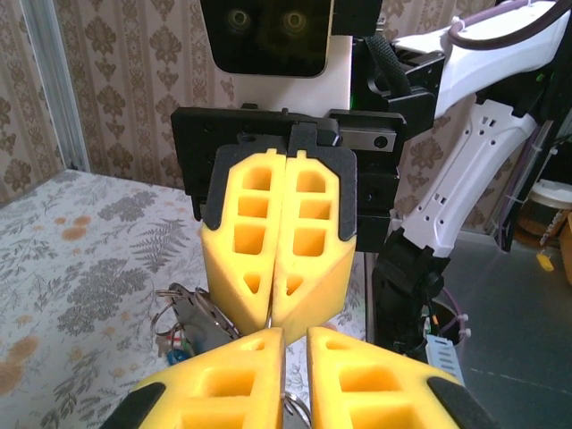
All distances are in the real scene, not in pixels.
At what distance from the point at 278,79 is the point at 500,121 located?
1.114 feet

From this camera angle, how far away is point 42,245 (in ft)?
1.953

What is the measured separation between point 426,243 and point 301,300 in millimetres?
385

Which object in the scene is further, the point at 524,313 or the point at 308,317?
the point at 524,313

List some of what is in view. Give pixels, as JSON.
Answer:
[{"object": "keys", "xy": [176, 338]}]

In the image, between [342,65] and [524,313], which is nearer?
[342,65]

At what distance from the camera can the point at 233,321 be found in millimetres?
111

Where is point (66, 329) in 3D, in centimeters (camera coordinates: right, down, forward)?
(-30.1, 15.5, 46.6)

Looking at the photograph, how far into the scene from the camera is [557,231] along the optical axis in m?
0.734

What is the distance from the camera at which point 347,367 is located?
69 millimetres

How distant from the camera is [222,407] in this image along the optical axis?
57 millimetres

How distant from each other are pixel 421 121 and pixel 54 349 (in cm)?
49.9

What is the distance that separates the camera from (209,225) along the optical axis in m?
0.112

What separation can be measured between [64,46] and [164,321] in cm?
64.2

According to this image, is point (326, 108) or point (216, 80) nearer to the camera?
point (326, 108)

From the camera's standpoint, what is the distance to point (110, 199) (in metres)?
0.735

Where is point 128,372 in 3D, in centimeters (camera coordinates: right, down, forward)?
(-19.8, 19.4, 42.6)

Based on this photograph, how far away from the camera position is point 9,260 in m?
0.557
